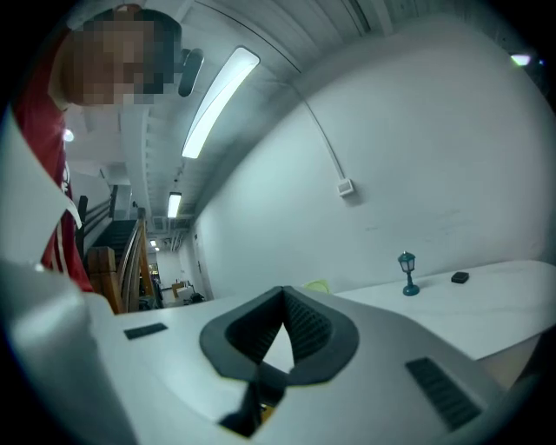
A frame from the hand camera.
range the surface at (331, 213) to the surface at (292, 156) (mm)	542
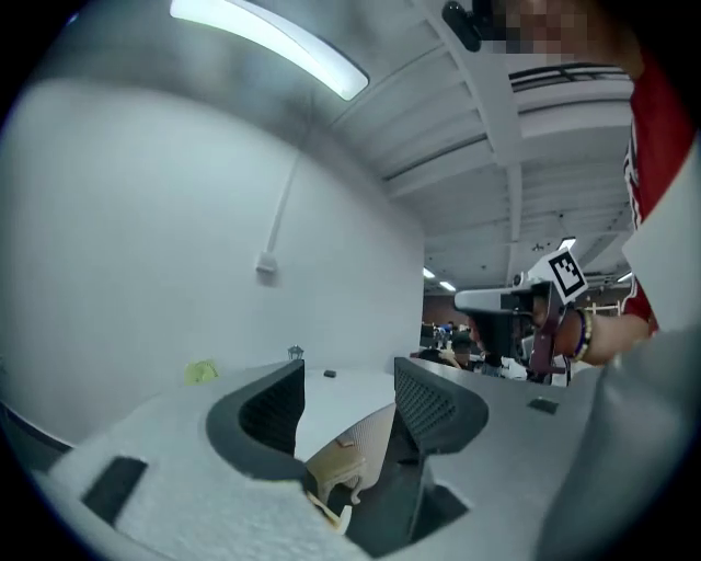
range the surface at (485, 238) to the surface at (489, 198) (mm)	1147
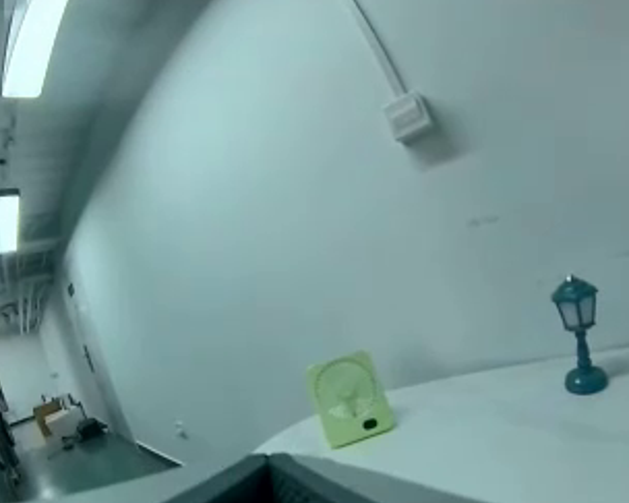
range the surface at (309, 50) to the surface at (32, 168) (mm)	2414
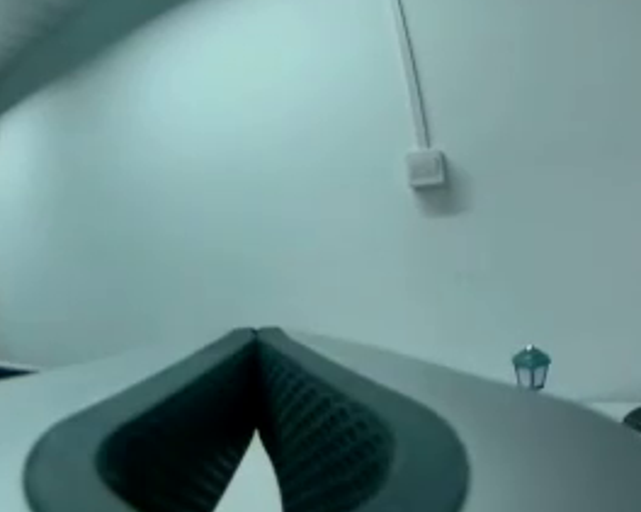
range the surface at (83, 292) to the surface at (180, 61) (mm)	1174
